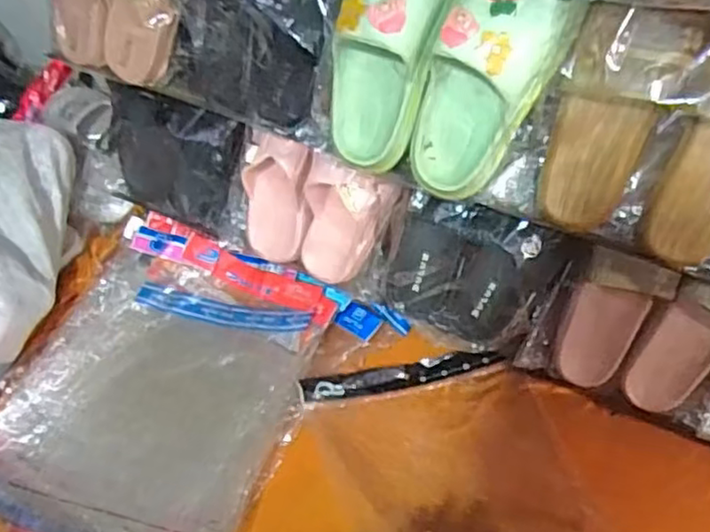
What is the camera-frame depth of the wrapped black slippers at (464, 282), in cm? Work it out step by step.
Opposite edges: (391, 242), (546, 297)
Physical span across the view ≈ 20.0 cm
Apparent span = √((546 - 391)² + (297 - 242)²) = 164 px
Focal length ≈ 660 px
Depth = focal length × physical span / apparent span = 660 × 20.0 / 164 = 80.5 cm
